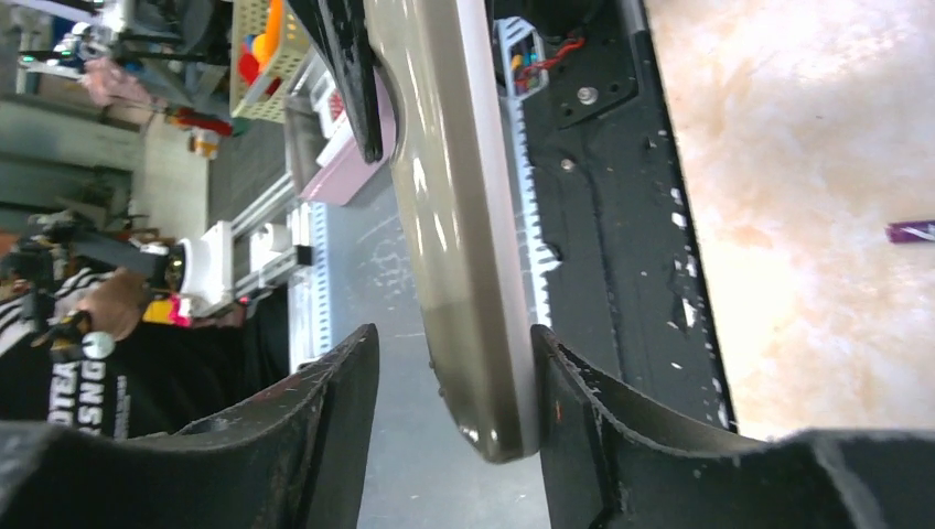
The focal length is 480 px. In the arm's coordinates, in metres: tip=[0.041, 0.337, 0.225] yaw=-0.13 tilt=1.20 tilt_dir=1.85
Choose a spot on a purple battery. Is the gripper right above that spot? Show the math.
Purple battery: pixel (904, 231)
Going straight down, the gripper lands at: (703, 339)
Error right in the image ≈ 0.100 m
Error up in the image ≈ 0.050 m
Image right, in the arm's axes = (cos(yaw), sin(yaw)) = (cos(-0.13), sin(-0.13)) = (0.992, -0.130)
Image up, in the arm's axes = (-sin(yaw), cos(yaw)) = (0.130, 0.992)
Move = error right × image right + error up × image up = 0.100 × (0.992, -0.130) + 0.050 × (0.130, 0.992) = (0.106, 0.037) m
Goal = tip + move = (0.041, 0.337) + (0.106, 0.037) = (0.147, 0.374) m
Length of the move = √(0.106² + 0.037²) = 0.112 m
Lined up (within 0.02 m)? 0.112 ≥ 0.02, so no
